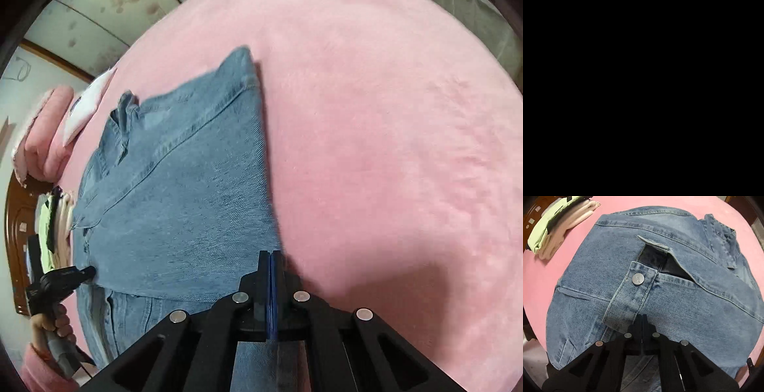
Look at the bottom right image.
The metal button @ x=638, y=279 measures 17 millimeters across.
